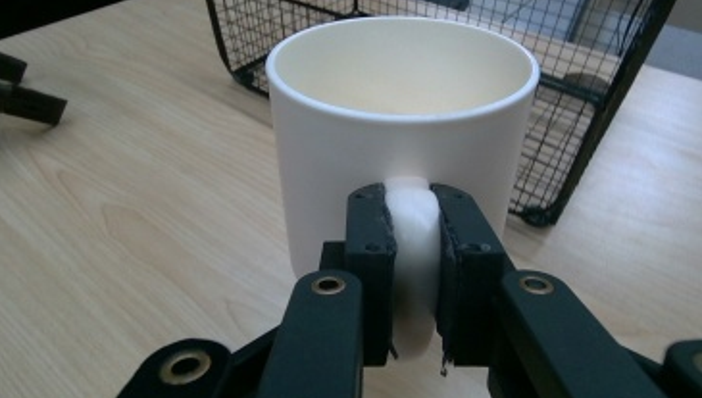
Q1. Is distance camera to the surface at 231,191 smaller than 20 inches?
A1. yes

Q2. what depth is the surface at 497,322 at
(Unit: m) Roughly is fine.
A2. about 0.07 metres

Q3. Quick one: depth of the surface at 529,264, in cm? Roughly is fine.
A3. about 26 centimetres

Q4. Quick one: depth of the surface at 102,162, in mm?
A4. about 335 millimetres

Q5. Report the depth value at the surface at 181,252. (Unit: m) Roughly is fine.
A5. about 0.27 metres

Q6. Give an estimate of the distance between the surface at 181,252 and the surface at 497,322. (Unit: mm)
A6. about 241 millimetres

